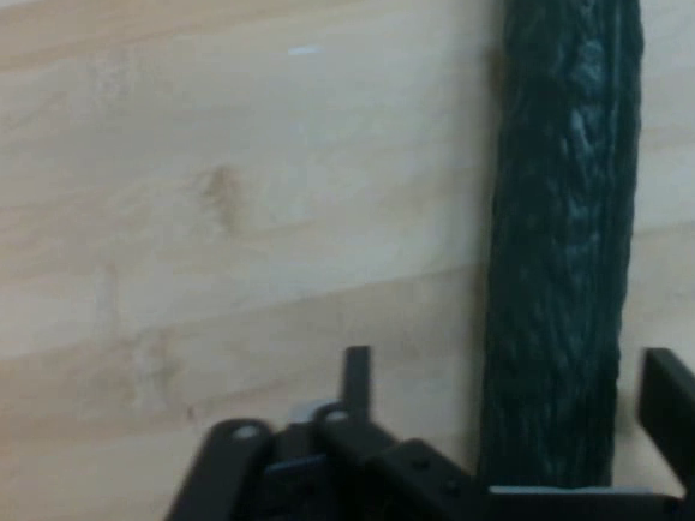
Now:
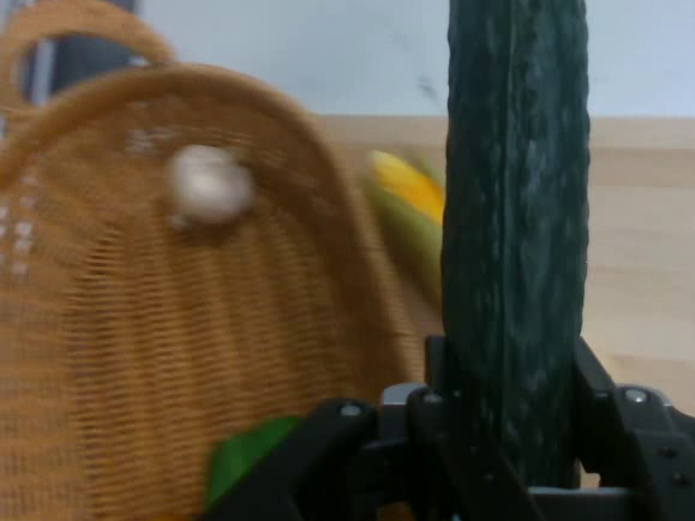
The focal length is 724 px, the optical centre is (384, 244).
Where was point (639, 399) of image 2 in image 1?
on the gripper
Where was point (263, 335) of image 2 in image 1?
out of view
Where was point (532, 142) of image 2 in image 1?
moved
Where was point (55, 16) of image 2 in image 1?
out of view
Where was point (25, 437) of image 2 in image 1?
out of view
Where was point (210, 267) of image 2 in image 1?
out of view
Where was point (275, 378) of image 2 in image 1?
out of view
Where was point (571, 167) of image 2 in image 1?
moved
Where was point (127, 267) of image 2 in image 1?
out of view
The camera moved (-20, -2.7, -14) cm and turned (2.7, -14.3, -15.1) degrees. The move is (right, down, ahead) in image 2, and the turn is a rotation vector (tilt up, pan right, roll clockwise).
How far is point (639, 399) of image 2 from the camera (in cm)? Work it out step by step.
In image 1: it moves with the camera, so can't triangulate
Depth ≈ 13.5 cm
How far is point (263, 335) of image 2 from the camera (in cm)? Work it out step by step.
In image 1: out of view, so can't triangulate
Depth ≈ 42.3 cm
